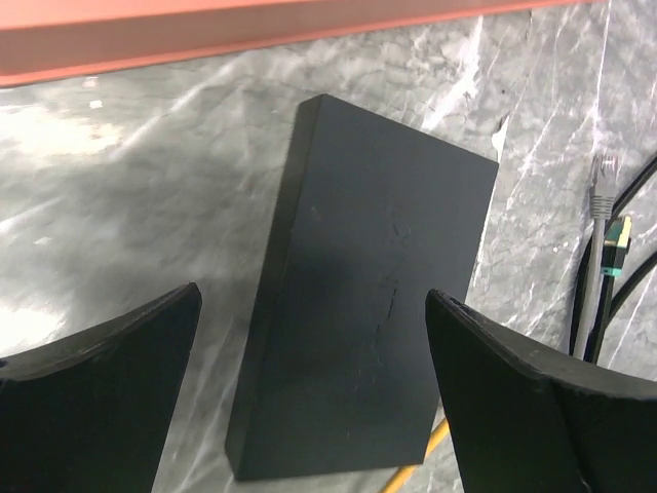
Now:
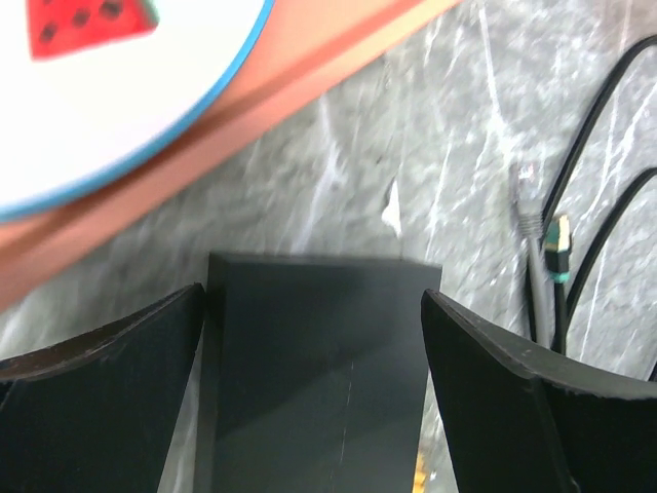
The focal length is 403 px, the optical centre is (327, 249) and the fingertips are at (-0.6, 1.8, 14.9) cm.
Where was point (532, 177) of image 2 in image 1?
[613, 166]
